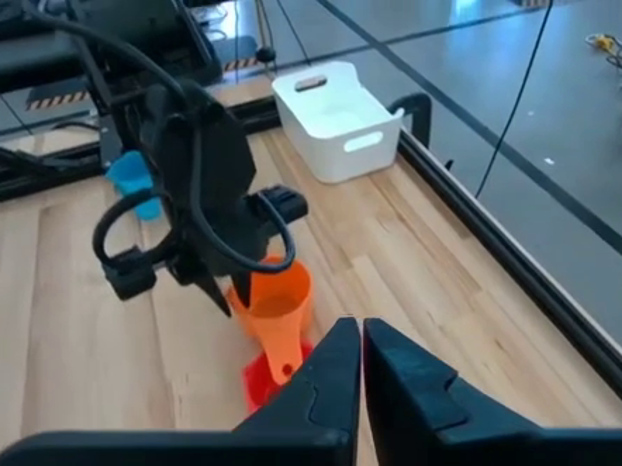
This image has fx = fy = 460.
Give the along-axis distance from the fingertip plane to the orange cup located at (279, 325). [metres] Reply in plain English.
The axial distance from the jaws to the orange cup located at (279, 325) is 0.280 metres.

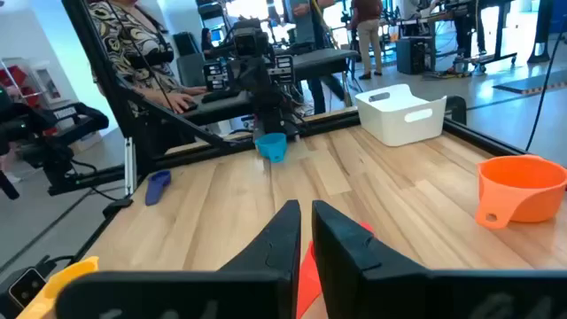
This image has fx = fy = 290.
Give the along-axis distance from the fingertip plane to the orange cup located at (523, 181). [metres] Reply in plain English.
The axial distance from the jaws to the orange cup located at (523, 181) is 0.243 metres.

